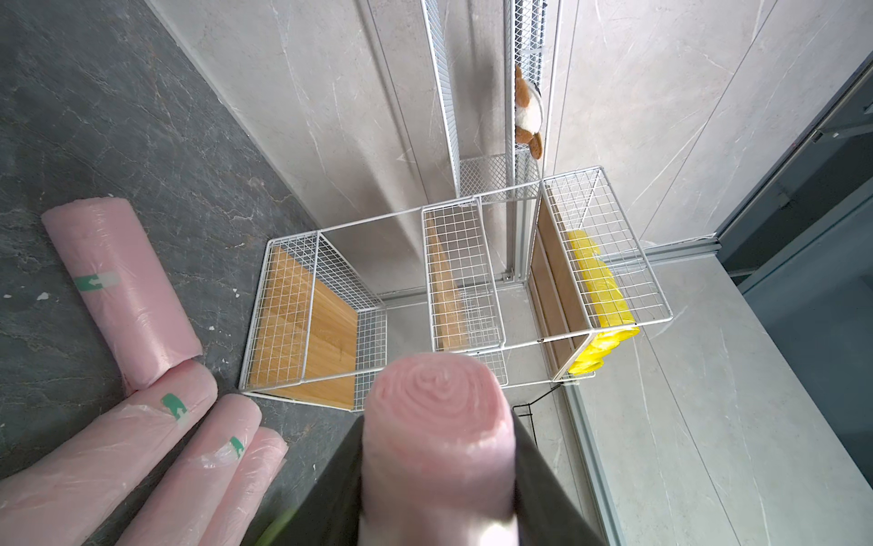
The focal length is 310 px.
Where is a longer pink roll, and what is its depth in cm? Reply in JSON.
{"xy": [438, 465], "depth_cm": 6.5}
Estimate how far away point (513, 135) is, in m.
0.363
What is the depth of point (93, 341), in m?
0.232
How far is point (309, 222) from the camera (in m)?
0.581
